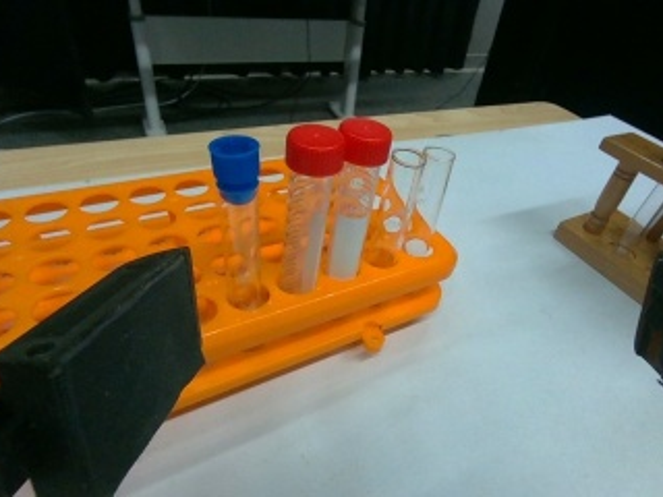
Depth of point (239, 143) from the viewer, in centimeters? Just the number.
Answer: 15.5
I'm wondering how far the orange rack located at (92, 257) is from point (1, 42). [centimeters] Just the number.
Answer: 166.6
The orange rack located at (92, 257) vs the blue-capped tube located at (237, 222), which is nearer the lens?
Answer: blue-capped tube
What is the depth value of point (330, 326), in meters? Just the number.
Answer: 0.217
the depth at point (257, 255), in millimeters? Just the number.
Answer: 181
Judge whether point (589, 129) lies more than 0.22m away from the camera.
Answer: yes
